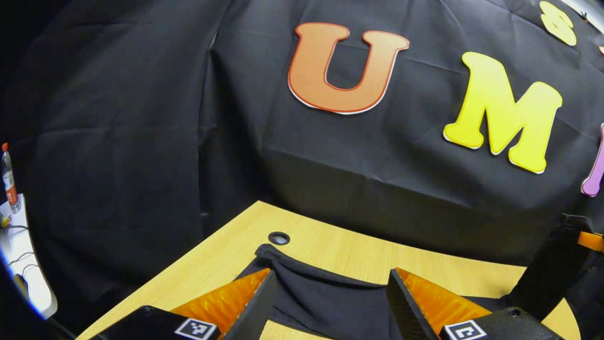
Prompt: Tell me how far into the scene point column 232, row 41 sits, measured from the camera. (in cm) Digits only.
Response: 60.0

Prompt: Let me know the depth of point column 370, row 40. (in cm) Digits only.
Response: 50.1

Prompt: what depth is point column 479, row 31 at
(in cm) Digits only.
Response: 37.3

Prompt: Pick the nearer of point column 338, row 328 and point column 289, row 193.
Response: point column 338, row 328

